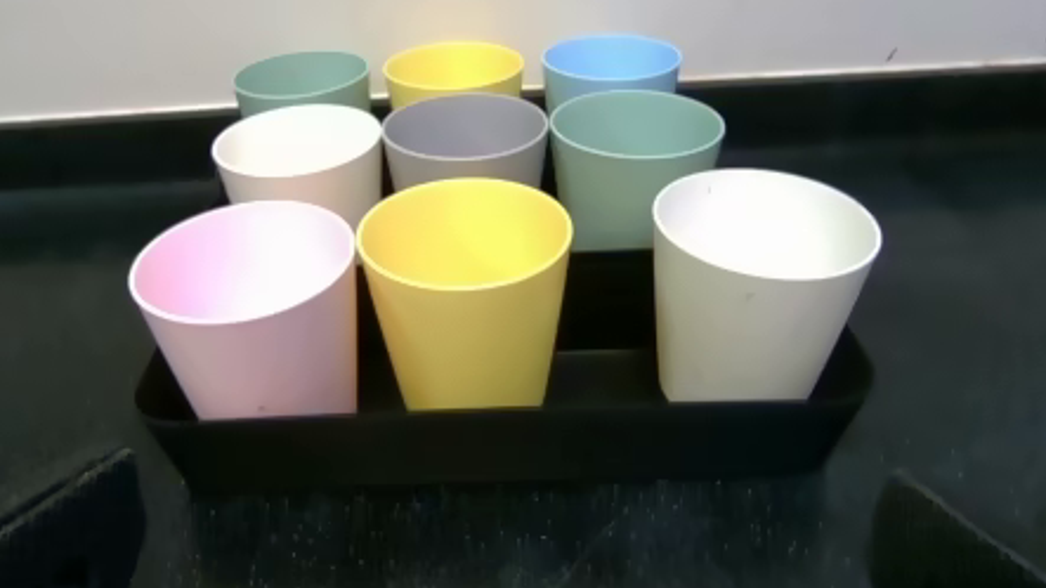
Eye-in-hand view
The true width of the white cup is 3 inches.
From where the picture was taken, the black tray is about 11 inches away.
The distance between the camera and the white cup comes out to 10 inches.
